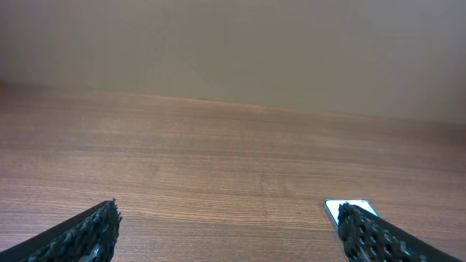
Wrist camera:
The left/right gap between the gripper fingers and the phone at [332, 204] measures 143 millimeters to the right.
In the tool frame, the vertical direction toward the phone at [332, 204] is down.
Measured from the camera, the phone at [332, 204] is 339 millimeters away.
